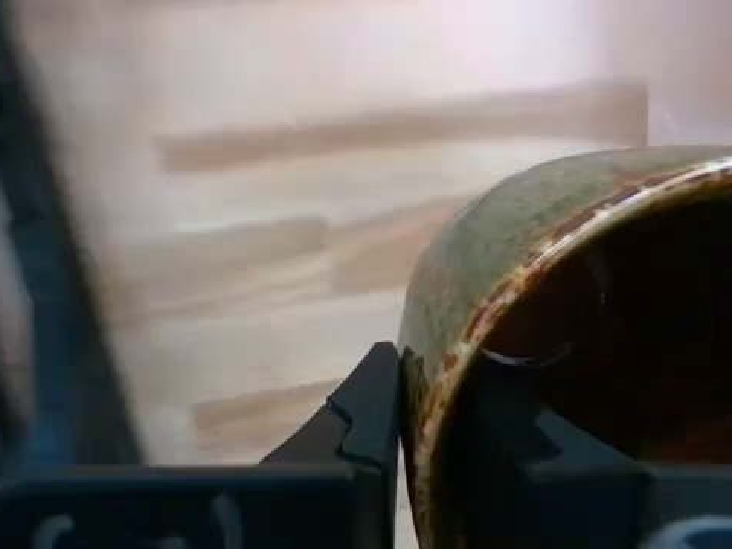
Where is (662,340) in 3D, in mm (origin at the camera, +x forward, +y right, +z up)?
(134, 82, -18)

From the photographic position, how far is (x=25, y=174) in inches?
7.89

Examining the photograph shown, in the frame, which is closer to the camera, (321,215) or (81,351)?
(81,351)

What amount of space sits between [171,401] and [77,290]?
0.09 m

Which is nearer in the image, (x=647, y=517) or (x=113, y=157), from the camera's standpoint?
(x=647, y=517)

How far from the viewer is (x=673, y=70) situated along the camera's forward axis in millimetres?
261

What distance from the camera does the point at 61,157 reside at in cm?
23.1

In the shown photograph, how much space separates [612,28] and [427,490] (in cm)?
26.5

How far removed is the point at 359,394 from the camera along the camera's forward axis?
0.258 ft

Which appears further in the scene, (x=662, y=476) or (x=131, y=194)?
(x=131, y=194)

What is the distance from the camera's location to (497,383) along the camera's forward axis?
83 millimetres

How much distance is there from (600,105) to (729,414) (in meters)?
0.19

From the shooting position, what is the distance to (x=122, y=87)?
0.23m

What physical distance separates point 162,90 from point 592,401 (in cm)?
22.1

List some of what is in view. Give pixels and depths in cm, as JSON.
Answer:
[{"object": "hollow", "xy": [705, 336], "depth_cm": 12.7}]

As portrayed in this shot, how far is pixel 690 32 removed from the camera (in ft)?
0.84

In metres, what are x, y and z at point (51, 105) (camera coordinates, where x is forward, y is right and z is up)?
(0.225, -0.143, 0.077)

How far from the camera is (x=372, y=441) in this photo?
0.06m
